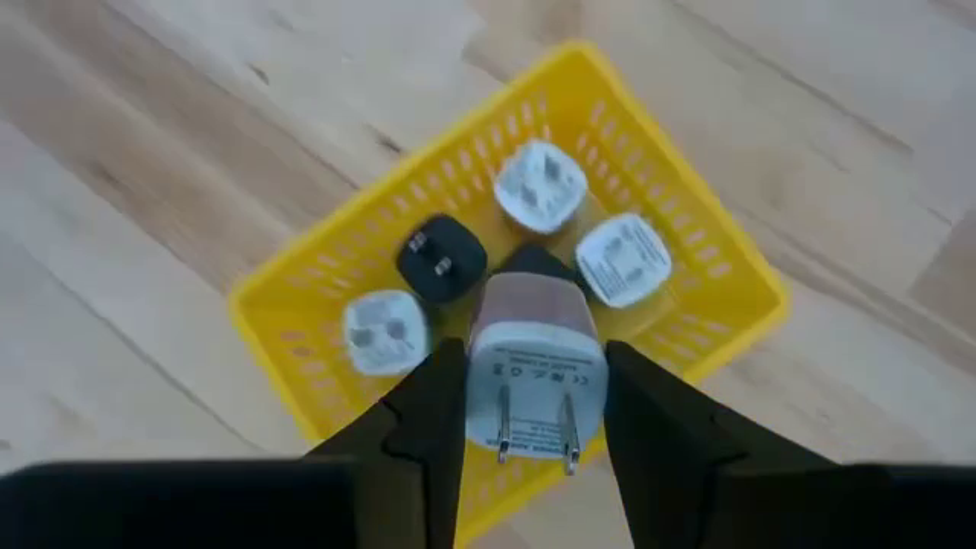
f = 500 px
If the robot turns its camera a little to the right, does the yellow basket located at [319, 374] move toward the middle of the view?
no

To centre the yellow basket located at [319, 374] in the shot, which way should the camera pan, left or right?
left

